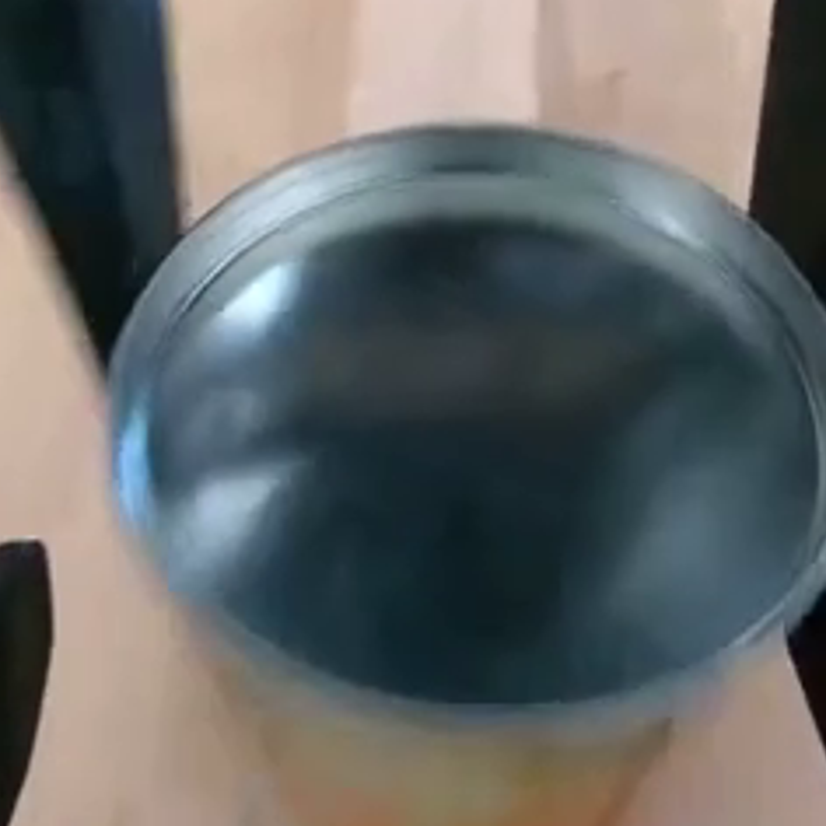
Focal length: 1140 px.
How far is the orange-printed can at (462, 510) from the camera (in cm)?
9.6
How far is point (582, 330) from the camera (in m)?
0.101
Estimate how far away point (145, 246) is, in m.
0.115
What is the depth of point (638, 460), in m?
0.095
